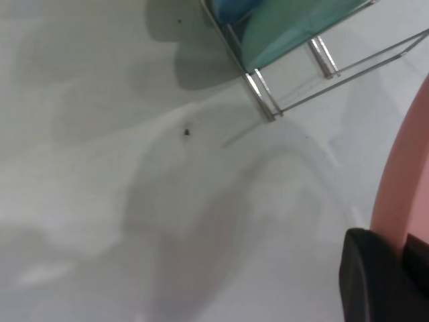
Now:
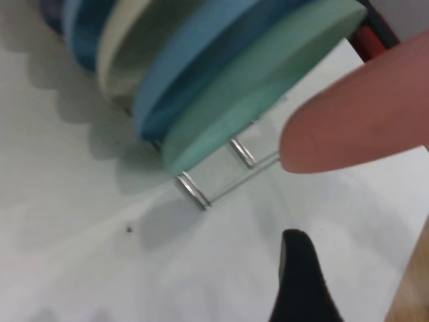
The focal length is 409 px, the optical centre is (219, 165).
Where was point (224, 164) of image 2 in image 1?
[301, 67]
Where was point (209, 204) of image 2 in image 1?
[280, 113]
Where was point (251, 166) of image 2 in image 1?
[332, 75]
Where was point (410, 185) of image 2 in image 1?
out of view
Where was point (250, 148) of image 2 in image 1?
[332, 52]
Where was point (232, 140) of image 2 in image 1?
[313, 41]
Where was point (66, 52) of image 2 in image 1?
out of view
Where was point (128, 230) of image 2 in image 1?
[185, 133]
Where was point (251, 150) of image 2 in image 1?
[332, 56]
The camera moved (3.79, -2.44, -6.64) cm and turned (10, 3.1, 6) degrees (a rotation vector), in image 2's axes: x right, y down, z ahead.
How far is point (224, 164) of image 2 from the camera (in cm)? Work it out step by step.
Same point in image 1: (301, 67)
Lens distortion: small
With the camera's turn undone = (301, 67) rotated by (-10, -3.1, -6) degrees = (270, 134)
Disparity in x = 270 − 224 = 46 px
Pixels from centre = 270 − 219 = 51 px
Depth = (focal length × move right − pixels from centre × move ahead) ÷ disparity = (409 × 3.79 − 51 × (-6.64)) ÷ 46 = (1550.11 − (-338.64)) ÷ 46 = 1888.75 ÷ 46 = 41.1 cm
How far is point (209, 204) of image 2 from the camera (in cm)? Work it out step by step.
Same point in image 1: (280, 113)
Lens distortion: small
With the camera's turn undone = (280, 113) rotated by (-10, -3.1, -6) degrees = (255, 180)
Disparity in x = 255 − 209 = 46 px
Pixels from centre = 255 − 219 = 36 px
Depth = (focal length × move right − pixels from centre × move ahead) ÷ disparity = (409 × 3.79 − 36 × (-6.64)) ÷ 46 = (1550.11 − (-239.04)) ÷ 46 = 1789.15 ÷ 46 = 38.9 cm
